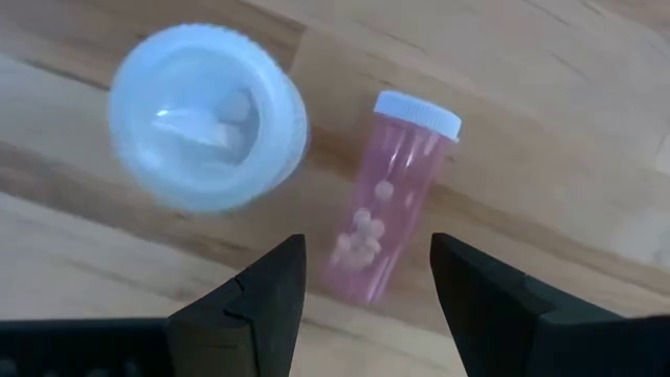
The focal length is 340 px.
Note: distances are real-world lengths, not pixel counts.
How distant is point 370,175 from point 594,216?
0.090m

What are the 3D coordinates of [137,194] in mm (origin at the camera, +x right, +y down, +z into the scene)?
(-71, 2, 118)

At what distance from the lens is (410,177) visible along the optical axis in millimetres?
124

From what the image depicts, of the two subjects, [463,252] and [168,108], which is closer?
[168,108]

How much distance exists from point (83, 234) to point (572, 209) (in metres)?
0.181

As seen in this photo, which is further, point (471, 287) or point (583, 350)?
point (471, 287)

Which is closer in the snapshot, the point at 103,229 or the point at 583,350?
the point at 583,350

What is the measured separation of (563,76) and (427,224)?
0.240 feet

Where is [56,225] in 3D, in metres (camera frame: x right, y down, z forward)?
(-0.100, 0.013, 0.117)

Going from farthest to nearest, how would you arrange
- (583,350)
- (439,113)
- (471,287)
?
(439,113)
(471,287)
(583,350)

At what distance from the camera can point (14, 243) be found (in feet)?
0.385

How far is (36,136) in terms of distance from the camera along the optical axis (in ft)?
0.371

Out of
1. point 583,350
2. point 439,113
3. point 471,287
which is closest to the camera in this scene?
point 583,350

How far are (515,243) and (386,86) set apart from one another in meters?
0.077

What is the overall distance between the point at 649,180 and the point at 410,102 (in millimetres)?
102

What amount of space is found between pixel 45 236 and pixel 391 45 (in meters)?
0.138

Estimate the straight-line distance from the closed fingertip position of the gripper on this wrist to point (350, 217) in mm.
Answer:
18

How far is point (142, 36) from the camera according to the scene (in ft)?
0.365

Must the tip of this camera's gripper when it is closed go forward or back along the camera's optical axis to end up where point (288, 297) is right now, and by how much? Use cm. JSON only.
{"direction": "back", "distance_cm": 2.8}

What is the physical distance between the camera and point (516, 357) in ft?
0.210

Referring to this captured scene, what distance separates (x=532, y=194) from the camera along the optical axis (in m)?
0.128

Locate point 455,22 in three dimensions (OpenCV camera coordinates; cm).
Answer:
(4.0, -5.8, 11.7)

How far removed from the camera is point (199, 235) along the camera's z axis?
0.397 ft

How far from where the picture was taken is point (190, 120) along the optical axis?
0.187ft

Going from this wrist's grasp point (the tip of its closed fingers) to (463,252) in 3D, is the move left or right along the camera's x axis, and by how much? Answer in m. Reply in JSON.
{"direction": "right", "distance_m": 0.021}

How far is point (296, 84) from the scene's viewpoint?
0.382 ft

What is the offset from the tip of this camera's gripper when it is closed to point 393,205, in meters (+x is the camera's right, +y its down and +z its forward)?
(0.008, -0.013, 0.015)
